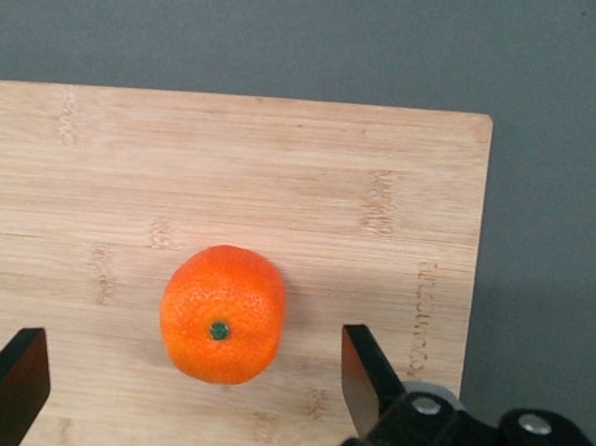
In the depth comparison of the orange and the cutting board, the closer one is the orange.
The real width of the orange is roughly 0.061 m.
